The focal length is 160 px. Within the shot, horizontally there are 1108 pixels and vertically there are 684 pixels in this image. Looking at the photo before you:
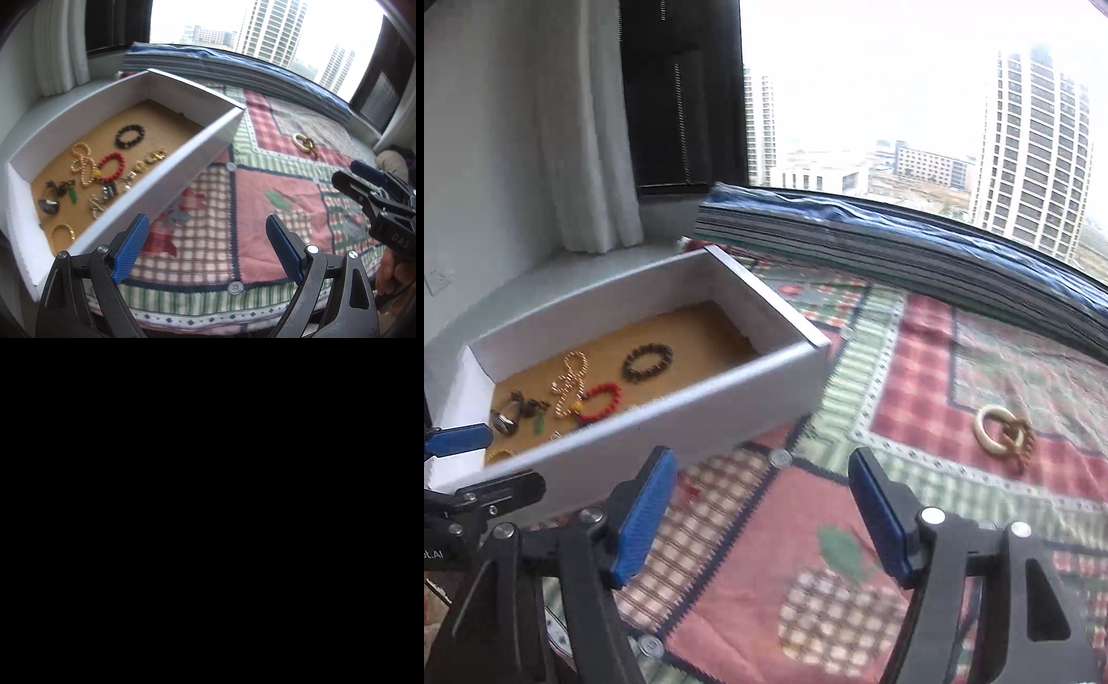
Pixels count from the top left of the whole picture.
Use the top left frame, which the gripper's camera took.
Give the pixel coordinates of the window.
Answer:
(273, 31)

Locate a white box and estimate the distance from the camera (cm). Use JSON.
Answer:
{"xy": [166, 179], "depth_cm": 20.2}

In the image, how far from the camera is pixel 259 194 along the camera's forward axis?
0.31 metres

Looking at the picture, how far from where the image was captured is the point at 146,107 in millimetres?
424

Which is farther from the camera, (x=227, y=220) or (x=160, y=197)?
(x=227, y=220)

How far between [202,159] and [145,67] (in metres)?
0.56

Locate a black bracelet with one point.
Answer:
[130, 136]

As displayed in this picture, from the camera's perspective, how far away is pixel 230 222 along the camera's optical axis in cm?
26.6

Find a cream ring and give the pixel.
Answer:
(300, 142)

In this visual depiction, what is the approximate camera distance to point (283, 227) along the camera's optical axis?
9.0 centimetres

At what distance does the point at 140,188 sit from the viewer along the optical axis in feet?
0.56

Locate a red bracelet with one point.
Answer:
[112, 168]

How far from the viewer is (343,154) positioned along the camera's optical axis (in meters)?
0.47

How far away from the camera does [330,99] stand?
0.58 m

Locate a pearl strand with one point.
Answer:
[82, 165]

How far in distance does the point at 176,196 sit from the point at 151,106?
0.31 m

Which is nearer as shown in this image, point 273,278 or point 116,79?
point 273,278

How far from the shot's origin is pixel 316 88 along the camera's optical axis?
0.60m

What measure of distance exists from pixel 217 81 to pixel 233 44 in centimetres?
26.4

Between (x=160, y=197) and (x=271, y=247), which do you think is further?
(x=271, y=247)

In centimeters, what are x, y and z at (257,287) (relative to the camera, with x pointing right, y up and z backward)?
(8.0, -18.0, -19.5)

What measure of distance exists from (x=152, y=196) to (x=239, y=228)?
15.6 centimetres

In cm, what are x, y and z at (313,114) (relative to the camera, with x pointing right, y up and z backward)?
(50.7, 27.6, -60.0)
